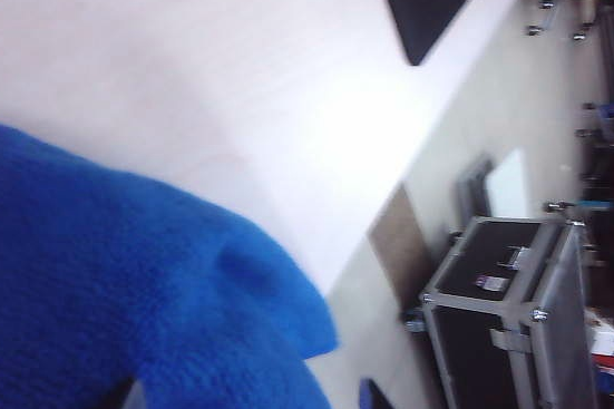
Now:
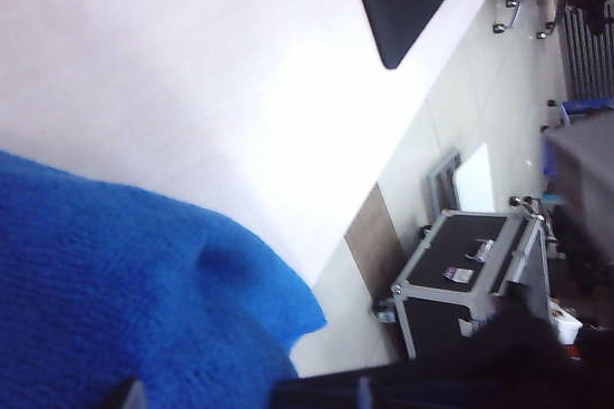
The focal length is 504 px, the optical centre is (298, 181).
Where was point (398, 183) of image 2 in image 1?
[425, 187]
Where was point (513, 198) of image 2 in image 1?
[547, 204]
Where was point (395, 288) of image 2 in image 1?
[423, 296]
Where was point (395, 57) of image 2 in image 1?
[419, 54]
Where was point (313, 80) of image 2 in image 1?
[333, 78]
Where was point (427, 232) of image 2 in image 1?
[457, 239]
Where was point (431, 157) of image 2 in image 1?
[461, 162]
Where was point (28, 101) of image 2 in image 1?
[38, 96]
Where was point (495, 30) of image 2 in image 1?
[529, 32]
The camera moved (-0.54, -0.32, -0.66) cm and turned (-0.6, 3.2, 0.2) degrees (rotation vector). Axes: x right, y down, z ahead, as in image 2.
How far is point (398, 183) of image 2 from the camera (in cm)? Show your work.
Same point in image 1: (425, 187)
Lens distortion: small
Without the rotation = (425, 187) rotated by (0.6, -3.2, -0.2) degrees = (395, 181)
Parallax in x = 395 - 398 = -3 px, too small to triangulate
Depth ~ 213.1 cm
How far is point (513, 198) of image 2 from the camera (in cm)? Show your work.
Same point in image 1: (547, 204)
Lens distortion: small
Without the rotation = (547, 204) rotated by (0.6, -3.2, -0.2) degrees = (513, 197)
Parallax in y = 197 - 198 = -1 px, too small to triangulate
Depth ~ 361.7 cm
